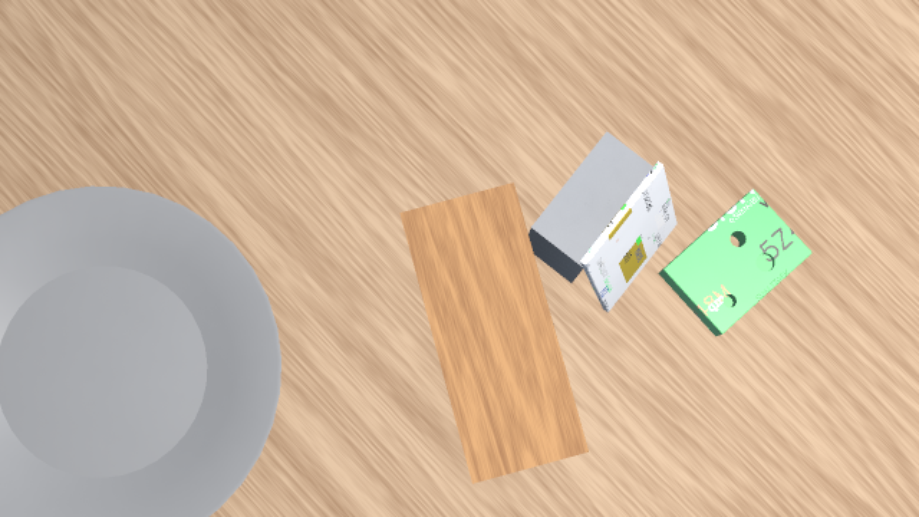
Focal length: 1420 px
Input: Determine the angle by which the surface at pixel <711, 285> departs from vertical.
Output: 90 degrees
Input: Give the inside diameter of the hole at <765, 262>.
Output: 0.013 m
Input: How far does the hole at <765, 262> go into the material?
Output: 0.007 m
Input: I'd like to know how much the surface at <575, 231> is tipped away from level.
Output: 0 degrees
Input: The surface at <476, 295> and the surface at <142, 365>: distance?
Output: 0.285 m
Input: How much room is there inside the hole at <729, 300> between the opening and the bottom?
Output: 0.014 m
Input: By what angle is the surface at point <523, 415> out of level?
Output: 0 degrees
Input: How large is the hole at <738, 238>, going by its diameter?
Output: 0.011 m
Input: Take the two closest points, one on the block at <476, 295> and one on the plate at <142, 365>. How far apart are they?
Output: 0.104 m
